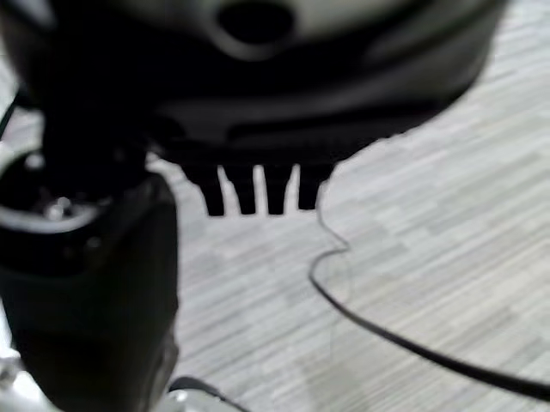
Which is more close to camera, the spot at pixel (459, 388) or the spot at pixel (483, 315)?
the spot at pixel (459, 388)
How far from the camera would you say the spot at pixel (501, 94) is?
103.6 centimeters
the spot at pixel (288, 357) or the spot at pixel (165, 294) nearer to camera
the spot at pixel (165, 294)
